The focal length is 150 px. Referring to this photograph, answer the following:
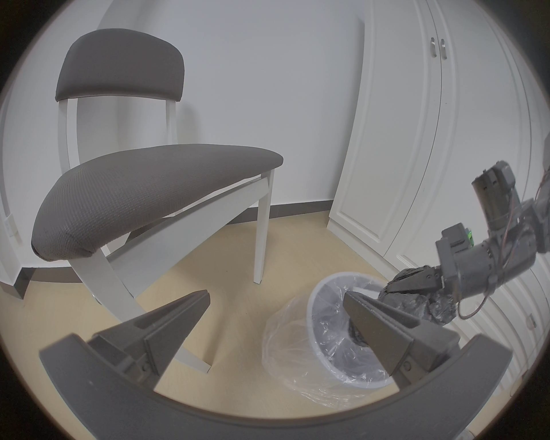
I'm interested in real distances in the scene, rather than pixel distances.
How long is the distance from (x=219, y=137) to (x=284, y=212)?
0.59 m

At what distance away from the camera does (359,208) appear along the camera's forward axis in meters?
0.69

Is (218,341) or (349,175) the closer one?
(218,341)

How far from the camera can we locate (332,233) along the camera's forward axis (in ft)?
2.90

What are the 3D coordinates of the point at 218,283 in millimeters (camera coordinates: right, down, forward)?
(-203, 230, 493)

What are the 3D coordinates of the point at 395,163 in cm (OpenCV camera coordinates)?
(50.4, -23.8, 48.8)

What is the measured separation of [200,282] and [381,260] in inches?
31.48

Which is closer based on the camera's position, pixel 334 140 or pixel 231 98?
pixel 231 98

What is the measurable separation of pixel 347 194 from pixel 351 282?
0.57m

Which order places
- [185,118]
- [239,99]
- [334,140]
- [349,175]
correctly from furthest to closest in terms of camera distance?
1. [334,140]
2. [349,175]
3. [239,99]
4. [185,118]

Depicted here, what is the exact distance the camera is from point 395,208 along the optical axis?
0.52 m

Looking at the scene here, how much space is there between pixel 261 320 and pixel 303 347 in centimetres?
26.3

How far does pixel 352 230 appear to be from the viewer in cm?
74.0

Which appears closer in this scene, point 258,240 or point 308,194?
point 258,240

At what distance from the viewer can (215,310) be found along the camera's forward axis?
405 mm

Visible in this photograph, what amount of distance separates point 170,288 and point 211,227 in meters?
0.46

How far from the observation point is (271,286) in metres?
0.52

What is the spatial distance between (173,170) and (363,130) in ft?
2.64

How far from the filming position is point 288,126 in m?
0.69

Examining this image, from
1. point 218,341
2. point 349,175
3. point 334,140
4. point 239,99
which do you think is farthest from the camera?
point 334,140

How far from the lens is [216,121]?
1.773 feet

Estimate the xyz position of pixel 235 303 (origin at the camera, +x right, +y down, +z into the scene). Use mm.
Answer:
(-131, 273, 440)

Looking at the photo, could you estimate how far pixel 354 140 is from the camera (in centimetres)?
64.2
